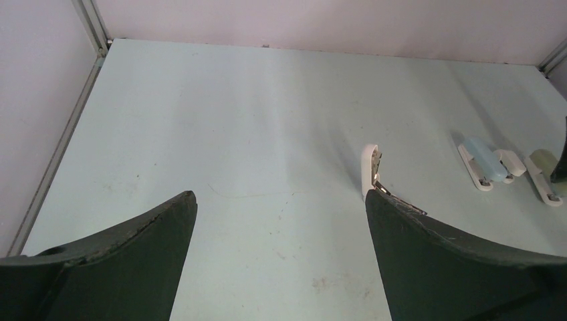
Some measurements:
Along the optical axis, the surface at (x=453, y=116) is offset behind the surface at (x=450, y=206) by 13.5 centimeters.
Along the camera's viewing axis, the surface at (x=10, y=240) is 41.1 centimeters out.
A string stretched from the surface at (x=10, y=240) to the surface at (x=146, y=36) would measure 47.0 centimeters.
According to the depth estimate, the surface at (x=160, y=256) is 10.4 centimeters from the camera.
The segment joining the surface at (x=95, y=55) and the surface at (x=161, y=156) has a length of 35.9 centimeters.
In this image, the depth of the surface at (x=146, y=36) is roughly 64.8 centimeters.
